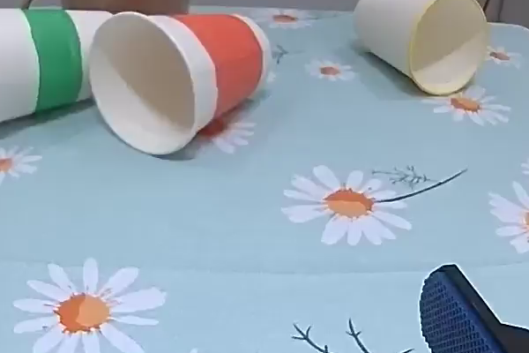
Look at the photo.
(1) camera to the small white cup at (435, 37) distance pls
Solution: 35.0 cm
(2) gripper aperture needed for the orange-banded paper cup at (165, 77)?
Solution: 9.6 cm
(3) Please determine how far apart the small white cup at (435, 37) and the orange-banded paper cup at (165, 77) are.
Solution: 19.8 cm
(4) Along the viewing direction, how far away is the orange-banded paper cup at (165, 77)?
Solution: 28.2 cm
